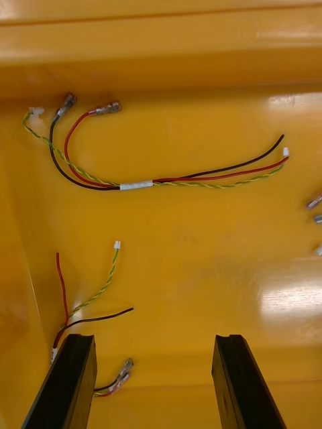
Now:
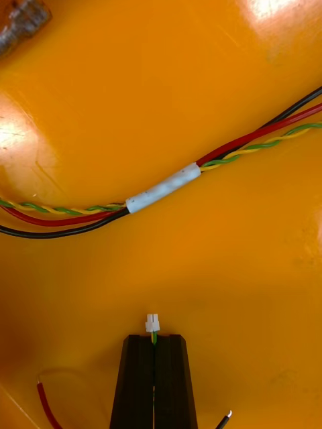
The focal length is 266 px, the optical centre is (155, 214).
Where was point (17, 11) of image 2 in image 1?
[111, 106]
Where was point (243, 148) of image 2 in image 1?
[171, 182]
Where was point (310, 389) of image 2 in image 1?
[167, 302]
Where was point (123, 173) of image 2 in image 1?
[123, 173]
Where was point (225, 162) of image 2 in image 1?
[163, 185]
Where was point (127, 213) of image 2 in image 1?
[118, 189]
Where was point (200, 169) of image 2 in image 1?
[152, 183]
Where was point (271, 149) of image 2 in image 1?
[182, 187]
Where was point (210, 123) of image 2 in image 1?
[163, 168]
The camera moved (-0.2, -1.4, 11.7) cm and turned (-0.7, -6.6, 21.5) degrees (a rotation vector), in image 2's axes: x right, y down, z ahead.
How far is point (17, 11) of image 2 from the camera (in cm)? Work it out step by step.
In image 1: (111, 106)
Lens distortion: small
Corrected for the turn = (111, 106) rotated by (0.7, 6.6, -21.5) degrees = (105, 122)
Parallax in y = 122 − 11 = 111 px
Pixels from centre = 122 − 214 = -92 px
Depth = (focal length × move down − pixels from centre × move ahead) ÷ parallax = (266 × (-1.4) − (-92) × 11.7) ÷ 111 = (-372.4 − (-1076.4)) ÷ 111 = 704 ÷ 111 = 6.3 cm
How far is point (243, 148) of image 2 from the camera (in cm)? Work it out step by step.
In image 1: (171, 182)
Lens distortion: small
Corrected for the turn = (171, 182) rotated by (0.7, 6.6, -21.5) degrees = (188, 169)
Parallax in x = 188 − 243 = -55 px
Pixels from centre = 188 − 155 = 33 px
Depth = (focal length × move right − pixels from centre × move ahead) ÷ parallax = (266 × (-0.2) − 33 × 11.7) ÷ (-55) = (-53.2 − 386.1) ÷ (-55) = -439.3 ÷ (-55) = 8.0 cm
